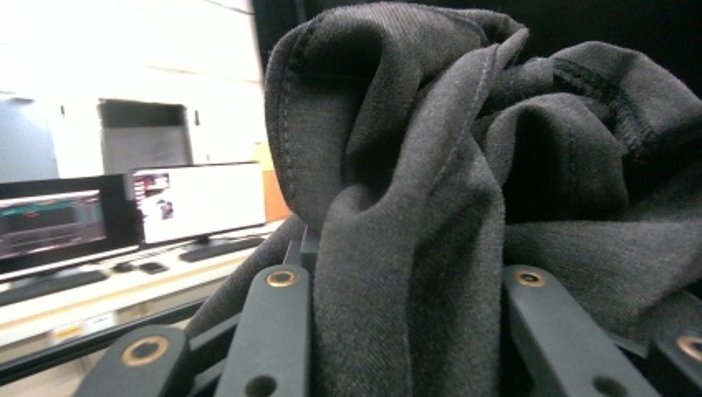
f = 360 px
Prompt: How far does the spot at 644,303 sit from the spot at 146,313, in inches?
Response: Estimated: 52.8 inches.

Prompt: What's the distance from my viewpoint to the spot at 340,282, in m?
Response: It's about 0.069 meters away.

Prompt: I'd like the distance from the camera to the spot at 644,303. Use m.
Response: The depth is 0.077 meters.

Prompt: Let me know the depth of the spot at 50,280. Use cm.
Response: About 127.4 centimeters.

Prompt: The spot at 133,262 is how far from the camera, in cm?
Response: Close to 147.2 centimeters.

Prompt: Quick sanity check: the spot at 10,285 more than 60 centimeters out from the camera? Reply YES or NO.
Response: YES

